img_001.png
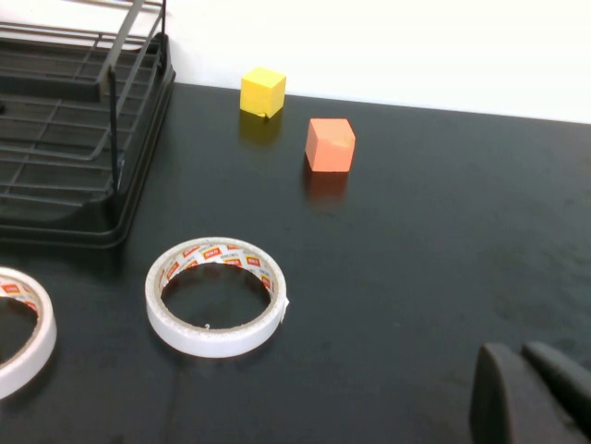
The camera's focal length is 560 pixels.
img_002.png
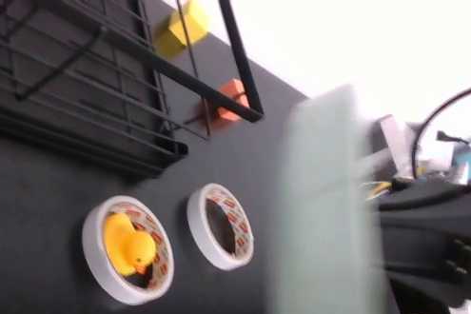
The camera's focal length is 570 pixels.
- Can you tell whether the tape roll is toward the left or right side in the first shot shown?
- left
